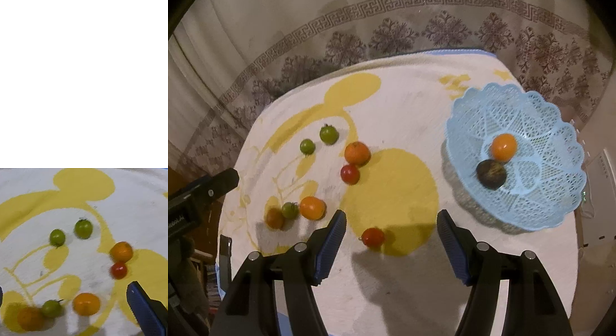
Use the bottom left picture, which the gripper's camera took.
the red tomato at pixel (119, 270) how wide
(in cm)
3.0 cm

